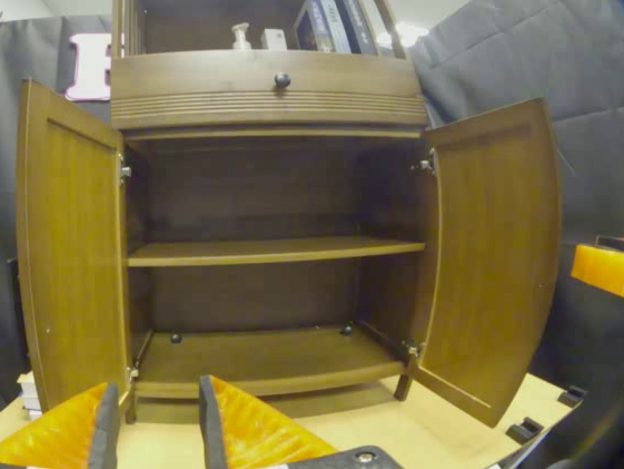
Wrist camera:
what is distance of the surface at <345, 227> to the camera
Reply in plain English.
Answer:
Looks like 100.3 centimetres.
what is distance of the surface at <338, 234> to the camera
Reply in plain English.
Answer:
Looks like 99.7 centimetres.
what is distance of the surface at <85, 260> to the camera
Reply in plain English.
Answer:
Looks like 38.3 centimetres.
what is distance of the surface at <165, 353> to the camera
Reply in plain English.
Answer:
Looks like 76.7 centimetres.
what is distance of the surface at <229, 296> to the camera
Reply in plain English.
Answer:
Looks like 93.5 centimetres.
